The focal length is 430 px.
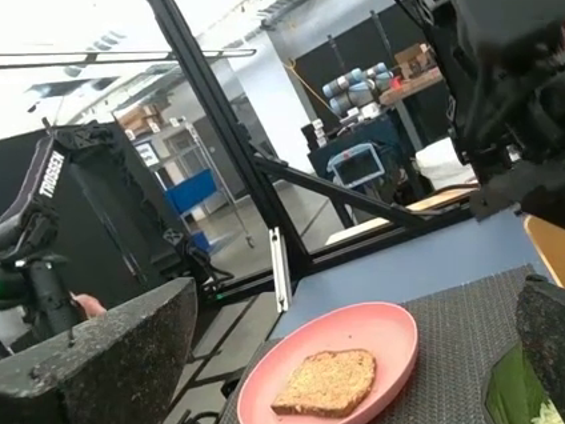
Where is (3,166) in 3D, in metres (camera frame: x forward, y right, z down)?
(2.352, -1.466, -0.241)

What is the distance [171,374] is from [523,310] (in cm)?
8.1

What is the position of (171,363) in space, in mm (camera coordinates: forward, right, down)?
(92, -23, 32)

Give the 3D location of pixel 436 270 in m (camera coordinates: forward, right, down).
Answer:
(0.546, 0.201, 0.076)

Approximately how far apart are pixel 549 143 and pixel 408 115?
8.352 feet

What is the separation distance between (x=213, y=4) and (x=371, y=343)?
454.0 cm

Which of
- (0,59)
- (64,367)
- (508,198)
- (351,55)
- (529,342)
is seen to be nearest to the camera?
(64,367)

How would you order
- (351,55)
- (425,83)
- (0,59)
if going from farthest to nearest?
(351,55), (0,59), (425,83)

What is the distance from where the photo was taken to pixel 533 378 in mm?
191

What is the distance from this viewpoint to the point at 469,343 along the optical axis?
1.249 feet

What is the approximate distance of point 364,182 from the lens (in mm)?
2699

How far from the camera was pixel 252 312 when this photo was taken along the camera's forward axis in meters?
3.24

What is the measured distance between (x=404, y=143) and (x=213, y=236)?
249.5 centimetres

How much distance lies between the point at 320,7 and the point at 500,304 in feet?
15.04

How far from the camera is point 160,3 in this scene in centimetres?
69.5

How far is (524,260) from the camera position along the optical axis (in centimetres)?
46.0

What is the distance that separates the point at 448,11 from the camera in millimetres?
329

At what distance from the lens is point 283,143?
186.87 inches

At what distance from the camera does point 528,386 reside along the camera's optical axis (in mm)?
191

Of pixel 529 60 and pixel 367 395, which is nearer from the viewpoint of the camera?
pixel 529 60

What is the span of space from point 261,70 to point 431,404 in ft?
15.05

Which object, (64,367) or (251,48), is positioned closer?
(64,367)

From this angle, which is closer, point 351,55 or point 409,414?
point 409,414
